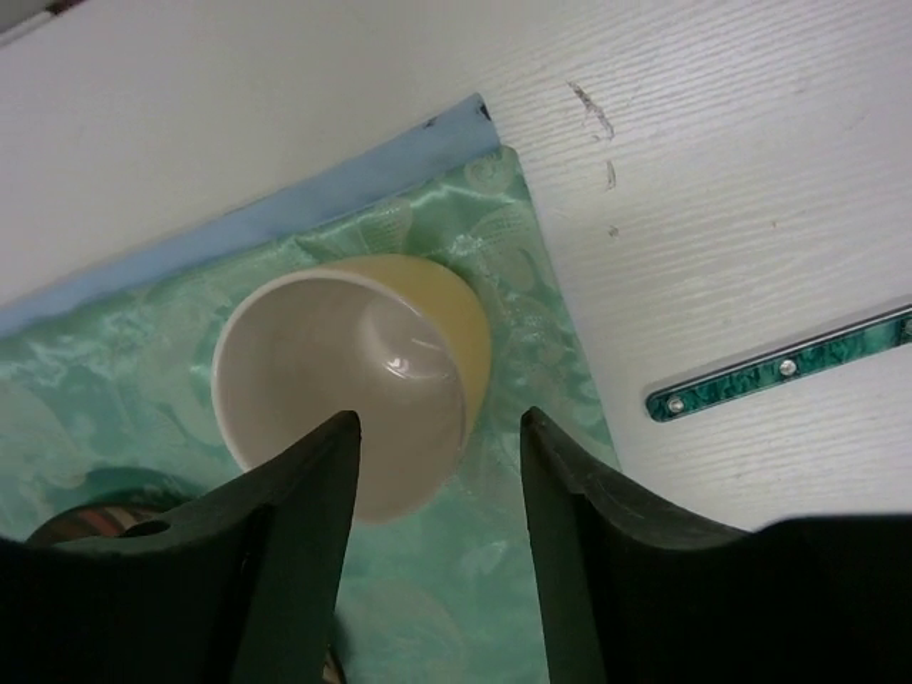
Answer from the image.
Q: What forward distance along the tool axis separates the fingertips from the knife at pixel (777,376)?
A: ~0.059 m
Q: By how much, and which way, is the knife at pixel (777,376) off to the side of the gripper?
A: right by 0.139 m
